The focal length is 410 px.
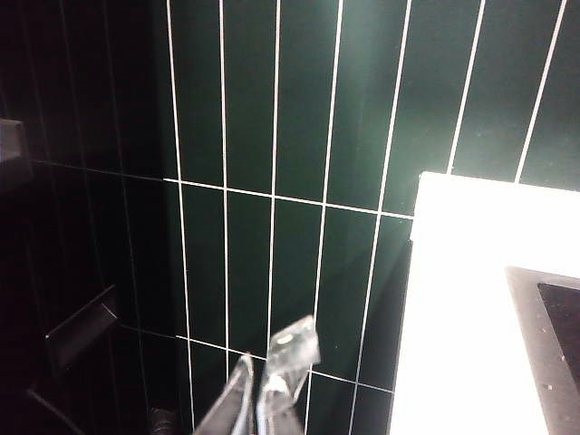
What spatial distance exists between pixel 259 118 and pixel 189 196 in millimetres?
171

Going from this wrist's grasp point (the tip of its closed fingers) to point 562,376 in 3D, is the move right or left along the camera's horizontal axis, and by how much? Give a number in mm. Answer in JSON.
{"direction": "right", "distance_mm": 183}

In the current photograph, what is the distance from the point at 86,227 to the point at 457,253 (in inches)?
23.46

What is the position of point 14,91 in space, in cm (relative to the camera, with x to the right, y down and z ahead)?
(-45.0, -20.3, 65.6)

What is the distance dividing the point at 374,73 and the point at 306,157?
0.136m

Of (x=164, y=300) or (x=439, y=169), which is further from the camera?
(x=164, y=300)

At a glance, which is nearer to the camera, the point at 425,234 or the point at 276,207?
the point at 425,234

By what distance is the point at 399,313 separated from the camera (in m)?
0.595

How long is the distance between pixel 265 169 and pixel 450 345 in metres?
0.362

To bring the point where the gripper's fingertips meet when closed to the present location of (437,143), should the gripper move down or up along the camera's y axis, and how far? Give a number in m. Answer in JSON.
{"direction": "up", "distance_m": 0.129}

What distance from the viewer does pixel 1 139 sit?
0.618 metres

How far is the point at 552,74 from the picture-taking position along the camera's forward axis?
44.2cm

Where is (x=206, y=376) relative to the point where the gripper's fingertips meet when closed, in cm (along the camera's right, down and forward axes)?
(-15.9, 25.3, 66.4)

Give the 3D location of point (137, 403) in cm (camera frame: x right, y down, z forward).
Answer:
(-32.7, 37.8, 84.3)

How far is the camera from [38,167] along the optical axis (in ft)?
2.233

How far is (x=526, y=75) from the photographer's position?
450 millimetres

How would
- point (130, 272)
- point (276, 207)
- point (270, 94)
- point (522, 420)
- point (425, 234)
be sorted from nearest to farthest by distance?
point (522, 420) < point (425, 234) < point (270, 94) < point (276, 207) < point (130, 272)

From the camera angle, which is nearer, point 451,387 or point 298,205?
point 451,387

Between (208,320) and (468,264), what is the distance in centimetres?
46.0

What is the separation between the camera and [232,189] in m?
0.610

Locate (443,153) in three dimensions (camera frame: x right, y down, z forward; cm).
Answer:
(17.8, -7.9, 50.3)

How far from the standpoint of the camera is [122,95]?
611mm

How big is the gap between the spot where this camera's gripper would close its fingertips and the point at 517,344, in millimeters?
272

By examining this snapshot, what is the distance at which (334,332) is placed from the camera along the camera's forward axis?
0.640m

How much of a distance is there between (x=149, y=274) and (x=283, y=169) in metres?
0.321

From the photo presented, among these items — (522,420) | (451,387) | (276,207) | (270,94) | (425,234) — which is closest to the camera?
(522,420)

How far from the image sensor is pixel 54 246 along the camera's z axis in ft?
2.402
